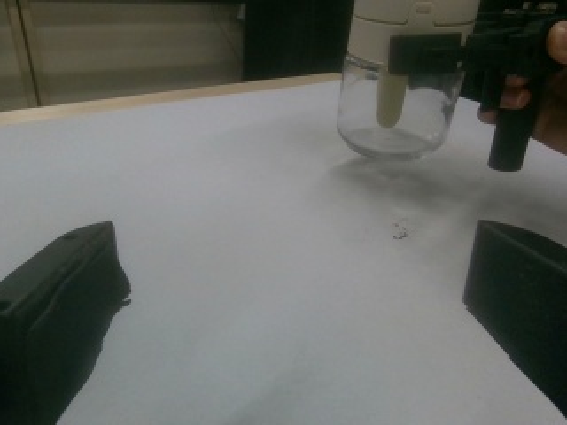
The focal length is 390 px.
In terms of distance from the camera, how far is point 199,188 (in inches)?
11.38

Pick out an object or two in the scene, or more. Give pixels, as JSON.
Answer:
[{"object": "glass jar", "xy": [397, 114]}]

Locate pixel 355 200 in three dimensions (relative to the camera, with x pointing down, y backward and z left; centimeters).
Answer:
(-0.9, -30.6, -5.5)

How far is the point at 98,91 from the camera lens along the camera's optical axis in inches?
56.11

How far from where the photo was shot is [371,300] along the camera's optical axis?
217mm

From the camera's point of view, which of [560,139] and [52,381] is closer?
[52,381]

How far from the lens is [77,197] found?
10.07 inches

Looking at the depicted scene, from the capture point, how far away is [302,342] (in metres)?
0.18

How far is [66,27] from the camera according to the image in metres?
1.24

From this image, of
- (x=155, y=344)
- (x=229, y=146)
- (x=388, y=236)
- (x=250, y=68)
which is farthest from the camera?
(x=250, y=68)

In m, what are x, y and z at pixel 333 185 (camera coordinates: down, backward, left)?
(-0.023, -0.323, -0.041)

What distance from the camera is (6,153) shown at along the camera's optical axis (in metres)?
0.29

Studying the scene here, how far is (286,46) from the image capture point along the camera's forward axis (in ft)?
4.76

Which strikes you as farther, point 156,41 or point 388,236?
point 156,41

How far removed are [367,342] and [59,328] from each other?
157 millimetres

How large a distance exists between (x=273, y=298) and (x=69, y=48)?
1.44 metres

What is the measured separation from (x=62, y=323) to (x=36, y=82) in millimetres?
1515

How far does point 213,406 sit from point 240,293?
0.210 ft
